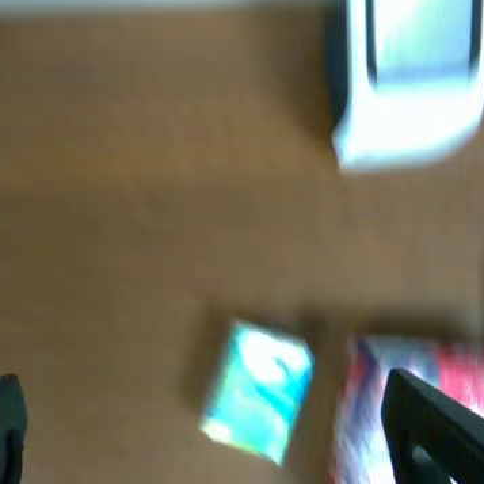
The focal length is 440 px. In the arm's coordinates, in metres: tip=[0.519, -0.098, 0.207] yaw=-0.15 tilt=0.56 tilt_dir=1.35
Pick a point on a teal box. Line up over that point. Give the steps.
Teal box: at (265, 377)
Going straight down, the gripper lands at: (192, 319)
Error right in the picture ~ 0.046 m
Error up in the picture ~ -0.034 m
Picture right, in the arm's axes = (cos(yaw), sin(yaw)) = (cos(-0.15), sin(-0.15)) = (0.989, -0.149)
Picture up, in the arm's axes = (-sin(yaw), cos(yaw)) = (0.149, 0.989)
Move = error right * picture right + error up * picture up = 0.046 * (0.989, -0.149) + (-0.034) * (0.149, 0.989) = (0.040, -0.040) m
New position = tip + move = (0.519, -0.098) + (0.040, -0.040) = (0.559, -0.138) m
Length of the move = sqrt(0.040**2 + (-0.040)**2) = 0.057 m
Lined up before the move (within 0.02 m)? 0.057 >= 0.02, so no
